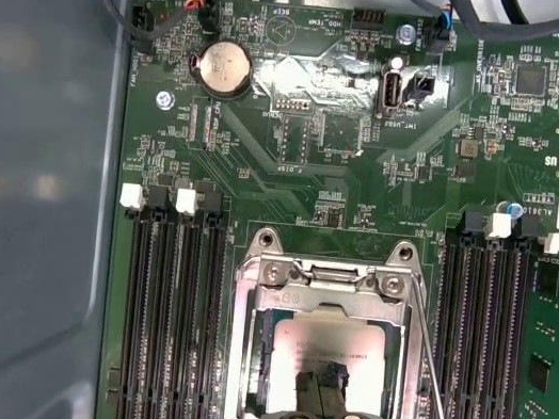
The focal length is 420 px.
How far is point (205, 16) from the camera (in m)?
0.160
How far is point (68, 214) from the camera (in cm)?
14.5
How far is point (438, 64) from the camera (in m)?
0.172
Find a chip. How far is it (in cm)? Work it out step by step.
Pixel: (531, 77)
Opposite edges: (516, 80), (545, 80)
Size in the image = 545 - 516 = 29 px
Actual size ≈ 1.2 cm
Distance = focal length × actual size / size in the image = 420 × 1.2 / 29 = 17.4 cm
